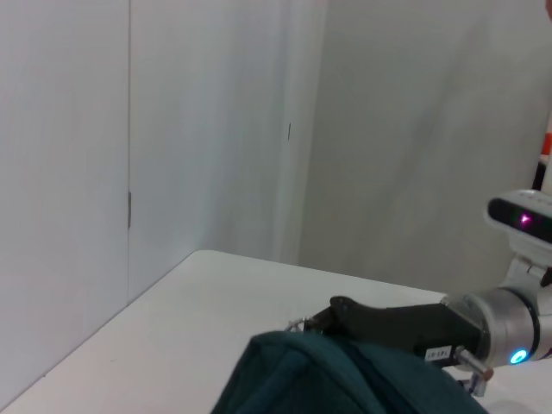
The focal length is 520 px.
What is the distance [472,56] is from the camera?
149.1 centimetres

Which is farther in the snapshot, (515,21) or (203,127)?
(515,21)

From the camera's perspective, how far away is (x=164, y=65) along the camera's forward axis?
61.8 cm

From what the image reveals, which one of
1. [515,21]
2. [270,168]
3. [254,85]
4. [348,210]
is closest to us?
[254,85]

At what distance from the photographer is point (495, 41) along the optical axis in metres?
1.47

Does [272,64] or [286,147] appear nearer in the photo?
[272,64]

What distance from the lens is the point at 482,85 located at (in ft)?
4.93

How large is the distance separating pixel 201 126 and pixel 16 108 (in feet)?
1.20

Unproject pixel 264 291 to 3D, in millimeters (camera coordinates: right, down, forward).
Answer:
(-8, 114, 728)

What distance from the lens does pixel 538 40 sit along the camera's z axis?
1.45 meters

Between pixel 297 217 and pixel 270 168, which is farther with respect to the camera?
pixel 297 217

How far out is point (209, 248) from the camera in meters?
0.89

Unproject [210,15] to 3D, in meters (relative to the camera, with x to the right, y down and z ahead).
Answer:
(-0.082, -0.264, 0.718)

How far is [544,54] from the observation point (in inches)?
57.21

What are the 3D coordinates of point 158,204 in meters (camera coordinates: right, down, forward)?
(-0.143, -0.006, 0.670)

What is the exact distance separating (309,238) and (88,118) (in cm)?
130.2

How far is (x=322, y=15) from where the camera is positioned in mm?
1469

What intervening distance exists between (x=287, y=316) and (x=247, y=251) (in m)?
0.47

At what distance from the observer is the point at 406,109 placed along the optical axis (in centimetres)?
156.4

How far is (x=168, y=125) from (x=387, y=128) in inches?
41.84

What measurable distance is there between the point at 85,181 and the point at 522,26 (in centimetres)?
136.5

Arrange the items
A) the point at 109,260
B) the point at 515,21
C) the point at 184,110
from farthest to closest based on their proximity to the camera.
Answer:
the point at 515,21, the point at 184,110, the point at 109,260

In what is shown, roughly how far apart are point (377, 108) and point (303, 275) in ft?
3.06
